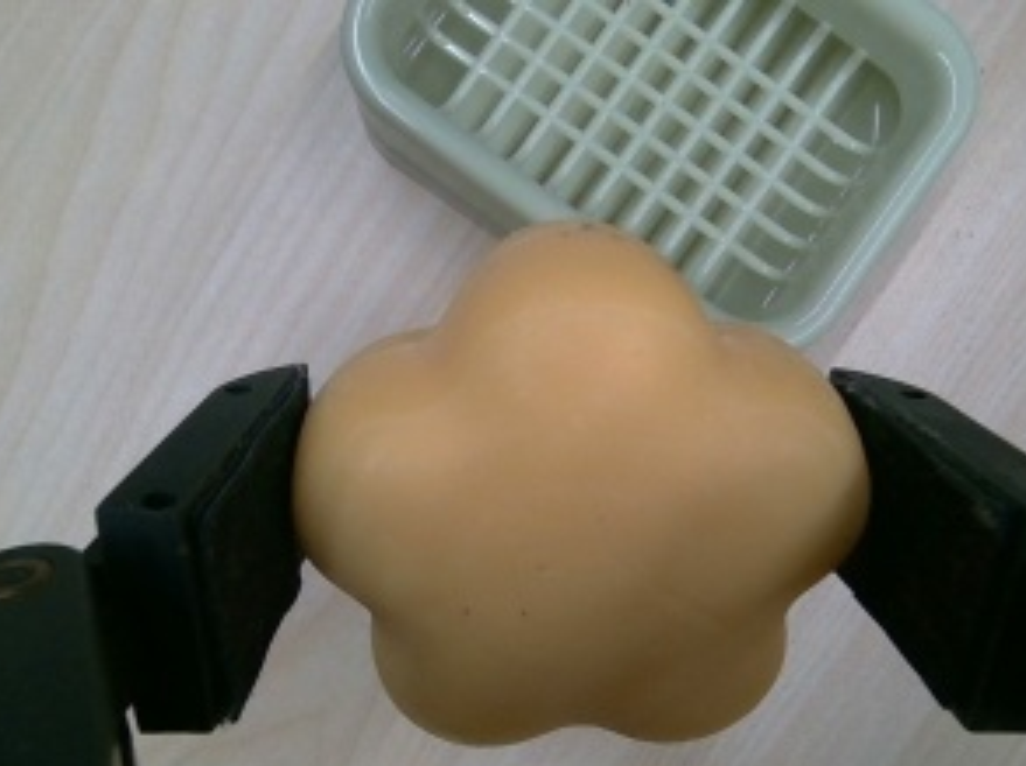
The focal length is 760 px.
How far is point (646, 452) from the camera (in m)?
0.07
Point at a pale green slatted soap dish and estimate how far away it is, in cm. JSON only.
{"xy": [744, 127], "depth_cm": 17.6}
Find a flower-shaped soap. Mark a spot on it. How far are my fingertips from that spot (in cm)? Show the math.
Where the fingertips would meet: pixel (586, 433), depth ≈ 11.2 cm
Flower-shaped soap: pixel (583, 477), depth ≈ 6.9 cm
Forward = object depth − fingertip depth = 6.9 − 11.2 = -4.3 cm
Right of the fingertips ≈ -0.4 cm
Down from the fingertips ≈ 0.3 cm
Distance = √(forward² + right² + down²) = √((-4.3)² + (-0.4)² + 0.3²) = 4.3 cm
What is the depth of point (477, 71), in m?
0.17
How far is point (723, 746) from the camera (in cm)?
19.2
